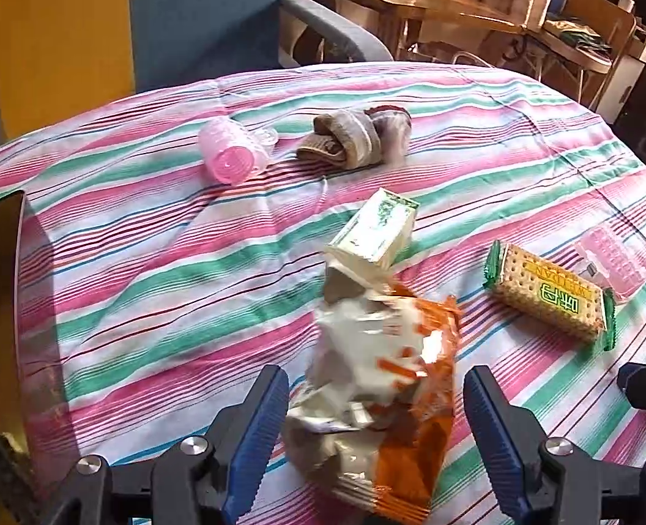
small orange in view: No.
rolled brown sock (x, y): x=359, y=136
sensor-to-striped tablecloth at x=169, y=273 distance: 225 mm.
